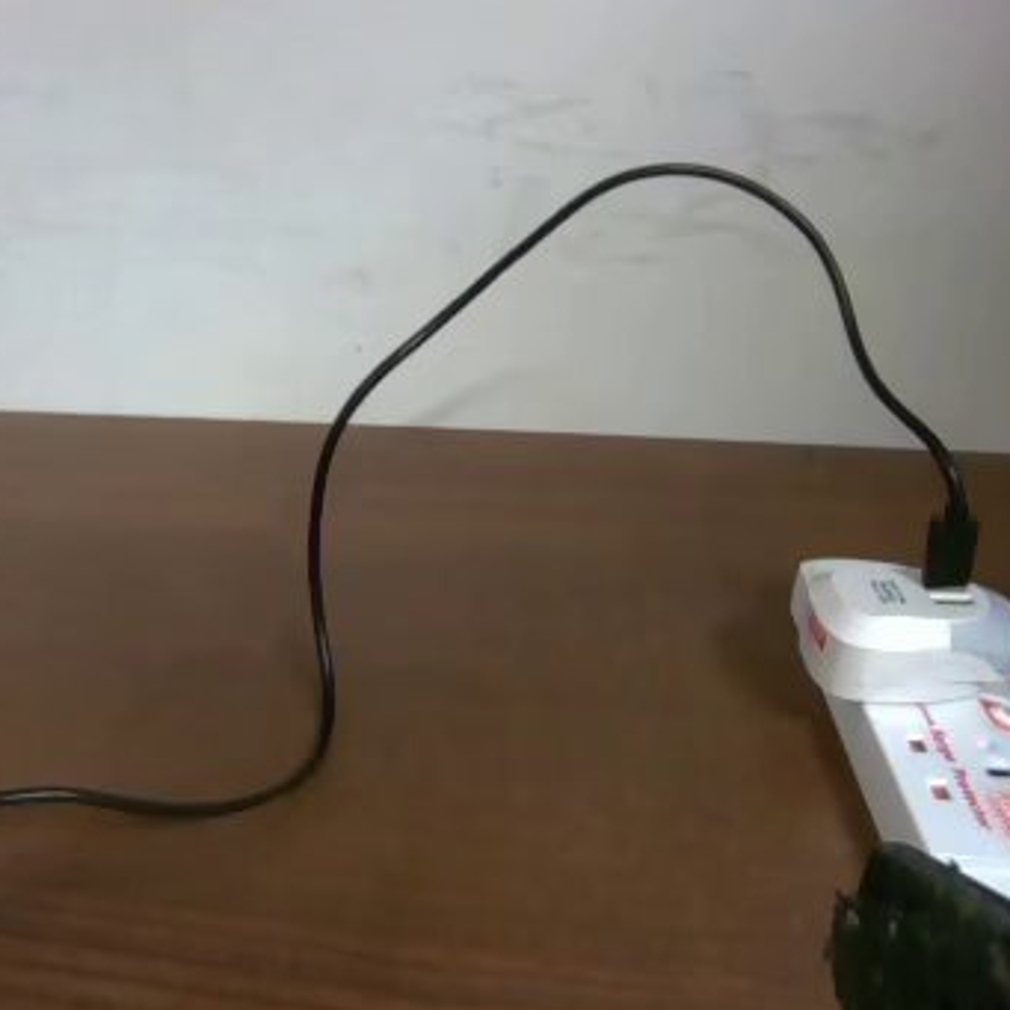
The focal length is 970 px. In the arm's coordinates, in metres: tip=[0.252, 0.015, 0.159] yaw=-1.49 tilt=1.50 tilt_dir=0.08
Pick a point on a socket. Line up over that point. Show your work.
Socket: pixel (975, 753)
Going straight down, the gripper lands: below the picture
Error right in the picture: about 0.184 m
Error up in the picture: about 0.173 m
Picture right, in the arm's axes = (cos(yaw), sin(yaw)) = (cos(-1.49), sin(-1.49)) = (0.081, -0.997)
Picture up, in the arm's axes = (-sin(yaw), cos(yaw)) = (0.997, 0.081)
Move = error right * picture right + error up * picture up = 0.184 * (0.081, -0.997) + 0.173 * (0.997, 0.081) = (0.187, -0.169) m
New position = tip + move = (0.252, 0.015) + (0.187, -0.169) = (0.439, -0.154) m
Length of the move = sqrt(0.187^2 + (-0.169)^2) = 0.252 m
Lined up before the move (within 0.02 m)? 0.252 >= 0.02, so no
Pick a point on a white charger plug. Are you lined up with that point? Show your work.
White charger plug: pixel (890, 617)
Going straight down, the gripper lands: below the picture
Error right in the picture: about 0.177 m
Error up in the picture: about 0.229 m
Picture right, in the arm's axes = (cos(yaw), sin(yaw)) = (cos(-1.49), sin(-1.49)) = (0.081, -0.997)
Picture up, in the arm's axes = (-sin(yaw), cos(yaw)) = (0.997, 0.081)
Move = error right * picture right + error up * picture up = 0.177 * (0.081, -0.997) + 0.229 * (0.997, 0.081) = (0.243, -0.158) m
New position = tip + move = (0.252, 0.015) + (0.243, -0.158) = (0.495, -0.143) m
Length of the move = sqrt(0.243^2 + (-0.158)^2) = 0.290 m
Lined up (within 0.02 m)? 0.290 >= 0.02, so no
